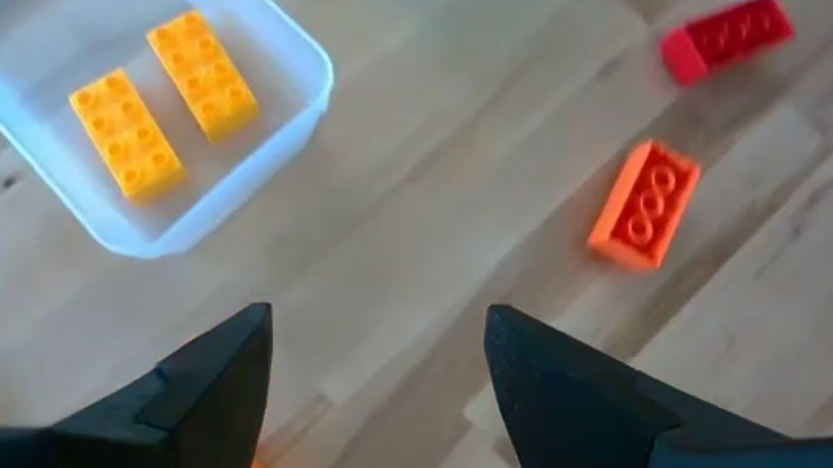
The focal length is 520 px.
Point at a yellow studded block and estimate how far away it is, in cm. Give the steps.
Location: (188, 46)
Edge pixels: (172, 21), (238, 129)
Size in pixels = sqrt((238 - 172)^2 + (129 - 21)^2) = 127 px
True size: about 6.7 cm
Depth = focal length * true size / size in pixels = 520 * 6.7 / 127 = 27.4 cm
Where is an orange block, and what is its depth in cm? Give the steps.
Location: (652, 189)
Edge pixels: (620, 262), (672, 153)
Size in pixels = sqrt((672 - 620)^2 + (262 - 153)^2) = 121 px
True size: about 6.9 cm
Depth = focal length * true size / size in pixels = 520 * 6.9 / 121 = 29.7 cm
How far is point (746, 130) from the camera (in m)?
0.311
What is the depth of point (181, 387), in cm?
6.9
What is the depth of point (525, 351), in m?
0.088
